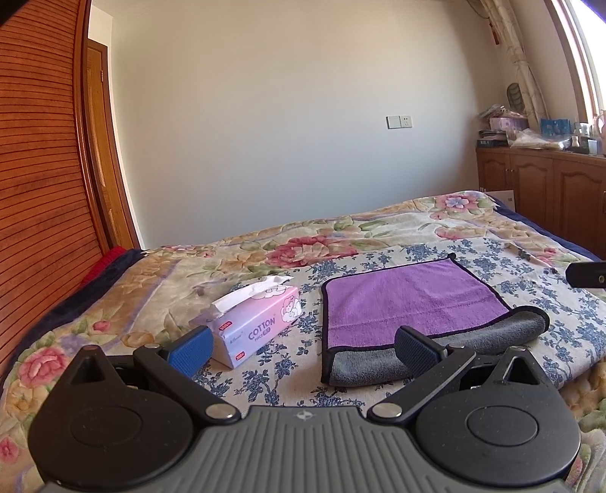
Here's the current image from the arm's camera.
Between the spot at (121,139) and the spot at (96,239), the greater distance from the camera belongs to the spot at (121,139).
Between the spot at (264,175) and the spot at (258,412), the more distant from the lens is the spot at (264,175).
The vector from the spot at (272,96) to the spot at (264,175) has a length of 0.5 m.
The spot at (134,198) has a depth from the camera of 1.6 m.
